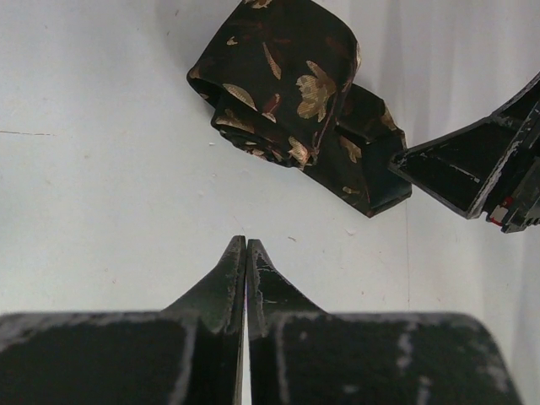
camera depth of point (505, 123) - 22.7 centimeters.
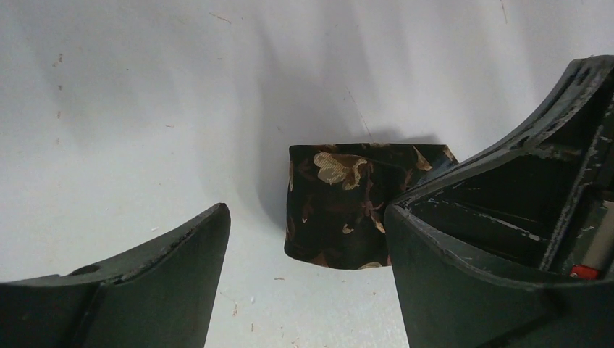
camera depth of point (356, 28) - 24.6 centimeters.
